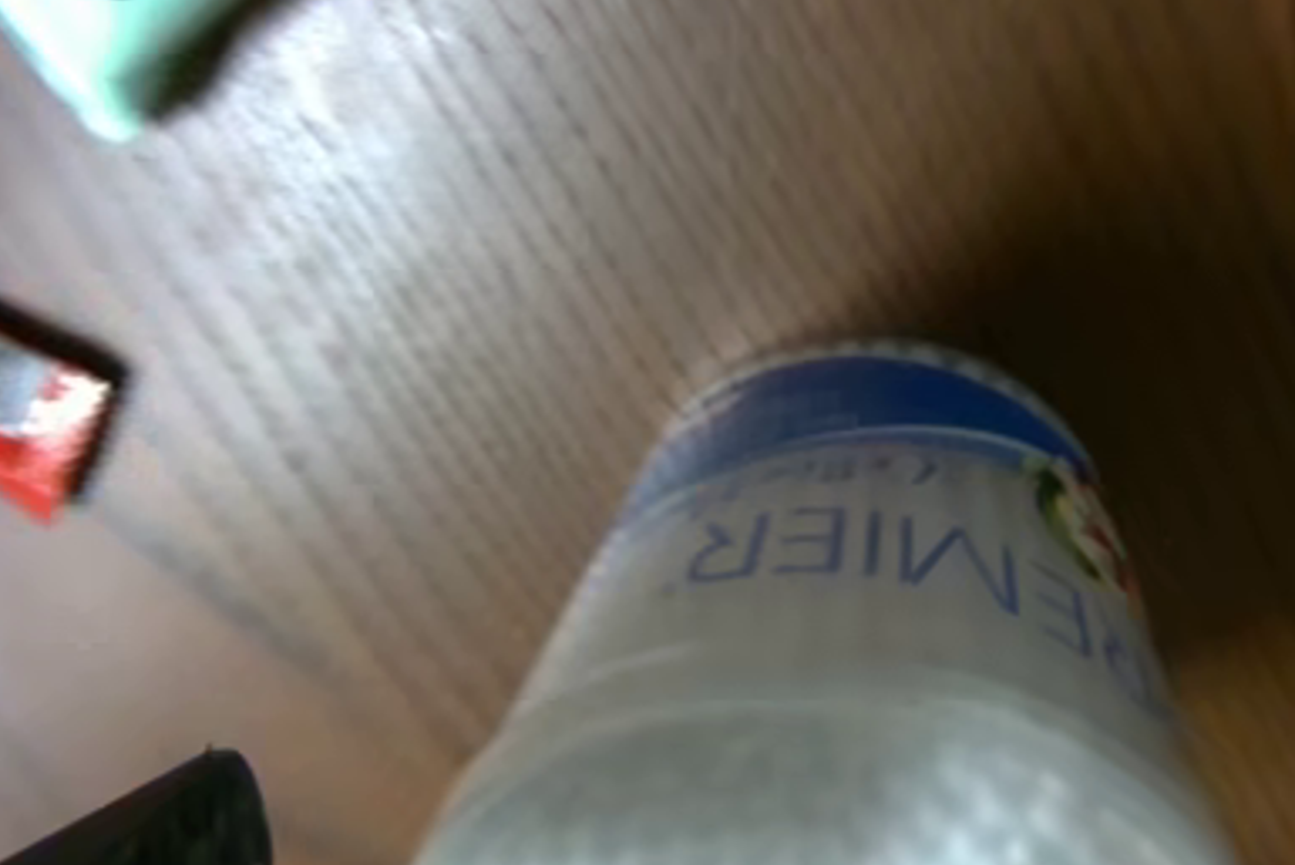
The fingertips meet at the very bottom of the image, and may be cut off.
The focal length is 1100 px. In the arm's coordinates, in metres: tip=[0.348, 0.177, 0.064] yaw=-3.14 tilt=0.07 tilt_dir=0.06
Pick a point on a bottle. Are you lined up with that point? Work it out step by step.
Bottle: pixel (835, 748)
Where the gripper would land: (791, 840)
Error right in the picture ~ 0.004 m
Error up in the picture ~ 0.017 m
Picture right, in the arm's axes = (cos(yaw), sin(yaw)) = (cos(-3.14), sin(-3.14)) = (-1.000, -0.002)
Picture up, in the arm's axes = (-sin(yaw), cos(yaw)) = (0.002, -1.000)
Move = error right * picture right + error up * picture up = 0.004 * (-1.000, -0.002) + 0.017 * (0.002, -1.000) = (-0.004, -0.017) m
Goal = tip + move = (0.348, 0.177) + (-0.004, -0.017) = (0.344, 0.160) m
Length of the move = sqrt((-0.004)**2 + (-0.017)**2) = 0.017 m
Lined up (within 0.02 m)? 0.017 < 0.02, so yes
